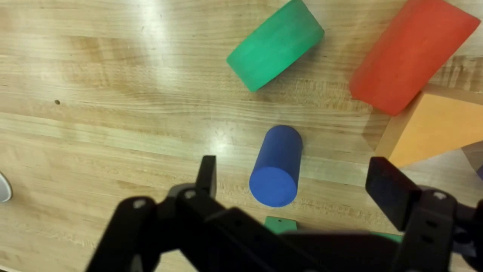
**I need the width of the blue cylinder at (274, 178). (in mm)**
Around 36 millimetres, I'd say.

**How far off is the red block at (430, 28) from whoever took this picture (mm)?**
About 176 millimetres from the camera.

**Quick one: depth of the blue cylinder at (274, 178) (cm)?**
The camera is 21.5 centimetres from the blue cylinder at (274, 178).

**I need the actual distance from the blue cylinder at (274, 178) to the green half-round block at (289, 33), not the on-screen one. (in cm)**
Somewhere around 10.9 centimetres.

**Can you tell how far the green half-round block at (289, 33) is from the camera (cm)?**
It's about 20.3 centimetres away.

